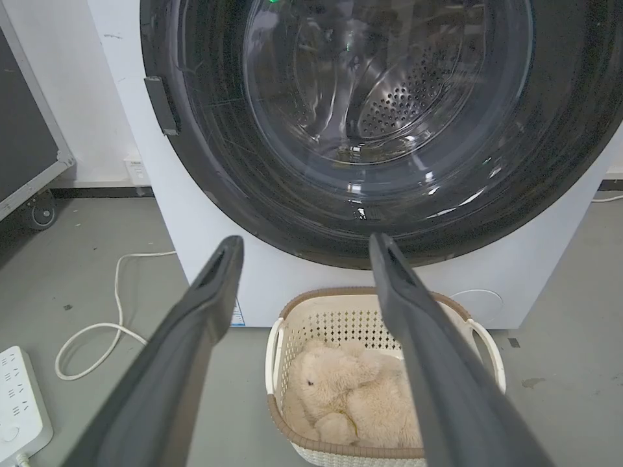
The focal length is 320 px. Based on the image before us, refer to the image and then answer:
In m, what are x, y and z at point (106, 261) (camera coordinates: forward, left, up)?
(0.878, 0.571, -0.077)

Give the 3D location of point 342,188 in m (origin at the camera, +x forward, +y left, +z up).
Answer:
(0.438, -0.041, 0.062)

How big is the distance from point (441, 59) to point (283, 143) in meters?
0.214

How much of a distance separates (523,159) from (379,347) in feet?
1.255

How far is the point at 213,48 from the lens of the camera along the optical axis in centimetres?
32.4

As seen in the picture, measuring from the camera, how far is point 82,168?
108.5cm

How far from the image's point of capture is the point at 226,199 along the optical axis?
403 mm

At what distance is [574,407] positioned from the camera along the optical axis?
0.509 meters

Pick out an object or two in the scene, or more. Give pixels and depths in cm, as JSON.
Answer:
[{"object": "glossy black washing machine door", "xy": [398, 109], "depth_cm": 40.0}]

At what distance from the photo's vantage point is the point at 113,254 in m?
0.899

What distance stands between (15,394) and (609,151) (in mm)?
998

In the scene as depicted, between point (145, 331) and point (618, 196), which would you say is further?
point (618, 196)

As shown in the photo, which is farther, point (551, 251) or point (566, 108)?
point (551, 251)

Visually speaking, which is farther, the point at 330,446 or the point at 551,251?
the point at 551,251

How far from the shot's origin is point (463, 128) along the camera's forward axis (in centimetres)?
39.7

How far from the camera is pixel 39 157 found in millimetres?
939

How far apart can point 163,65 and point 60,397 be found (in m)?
0.625

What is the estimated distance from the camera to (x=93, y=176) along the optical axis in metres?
1.102
